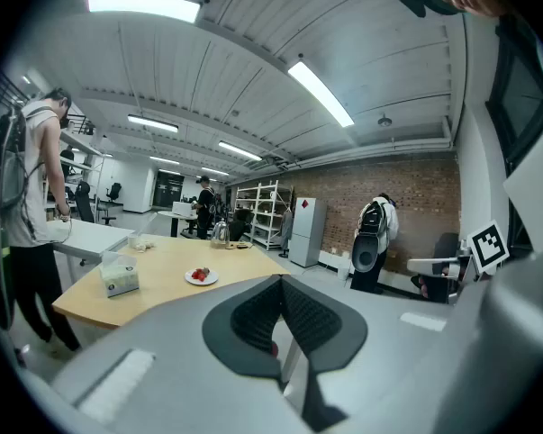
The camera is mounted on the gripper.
how far away is pixel x=224, y=275 from the camera in this shot
Report lengths in meters. Tell me briefly.
=> Roughly 0.64 m.
distance from camera to pixel x=345, y=111? Report lengths in meters. Tell me briefly.
=> Pixel x=345, y=111 sits about 1.29 m away.
What distance is pixel x=181, y=188 from the camera at? Report lengths in meters. Tell me briefly.
=> Estimated at 5.04 m.
